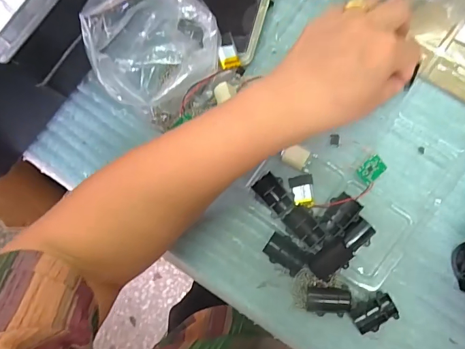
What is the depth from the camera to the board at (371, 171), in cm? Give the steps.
Edge pixels: (360, 180), (382, 159)
Actual size across the view ≈ 2.7 cm
Size in the image = √((382 - 360)² + (180 - 159)²) = 30 px
Focal length ≈ 390 px
Distance = focal length × actual size / size in the image = 390 × 2.7 / 30 = 35.1 cm
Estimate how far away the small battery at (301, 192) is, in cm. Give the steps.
Edge pixels: (306, 173), (306, 207)
Actual size across the view ≈ 3.1 cm
Size in the image = 207 - 173 = 34 px
Distance = focal length × actual size / size in the image = 390 × 3.1 / 34 = 35.6 cm
